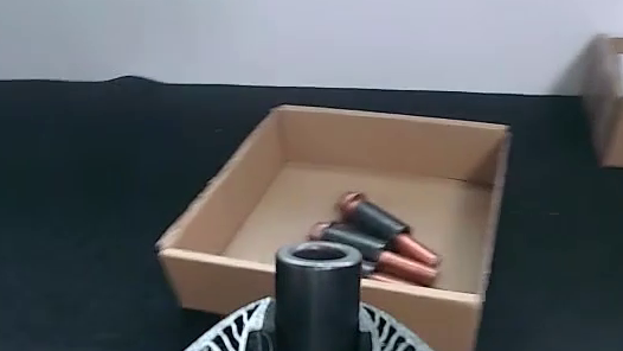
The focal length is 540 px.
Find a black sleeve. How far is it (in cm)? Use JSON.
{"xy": [319, 329], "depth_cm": 11.5}
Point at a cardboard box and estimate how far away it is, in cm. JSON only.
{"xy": [198, 235], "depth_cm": 31.5}
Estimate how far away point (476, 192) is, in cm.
35.9
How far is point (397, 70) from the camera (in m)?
0.498
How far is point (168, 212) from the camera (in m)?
0.376
